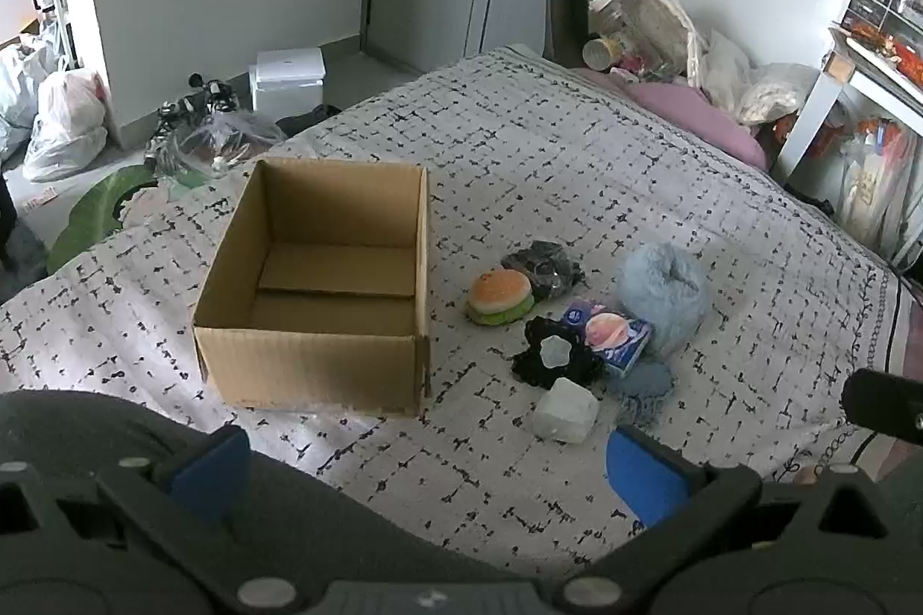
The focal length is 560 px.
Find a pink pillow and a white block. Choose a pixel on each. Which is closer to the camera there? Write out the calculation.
Pink pillow: at (698, 114), depth: about 79.0 cm
White block: at (565, 412), depth: about 38.7 cm
Depths: 38.7 < 79.0
Answer: white block
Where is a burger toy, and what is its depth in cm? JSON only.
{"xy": [498, 294], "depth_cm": 46.1}
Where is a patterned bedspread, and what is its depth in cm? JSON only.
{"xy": [586, 159], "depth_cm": 66.1}
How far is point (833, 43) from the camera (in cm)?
58.0
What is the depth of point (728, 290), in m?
0.516
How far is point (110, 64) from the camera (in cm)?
116.0
